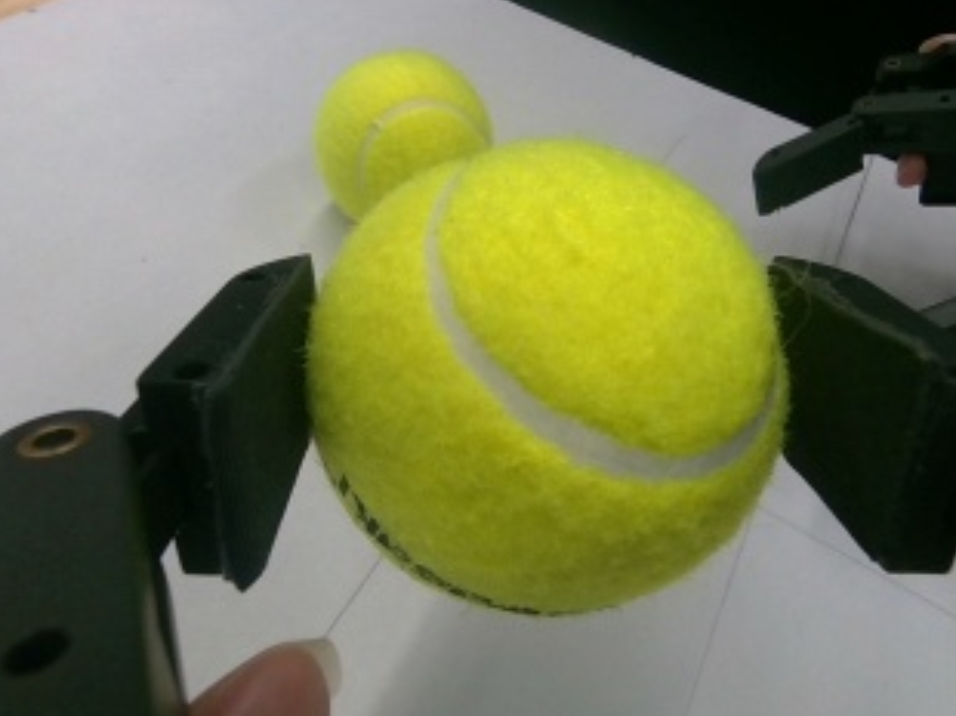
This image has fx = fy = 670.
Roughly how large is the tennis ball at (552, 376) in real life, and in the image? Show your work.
Real span ≈ 5.4 cm
Edge pixels: (309, 376), (784, 376)
Apparent span = 784 − 309 = 475 px
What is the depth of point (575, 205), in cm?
6.8
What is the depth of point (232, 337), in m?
0.077
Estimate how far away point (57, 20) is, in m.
0.324
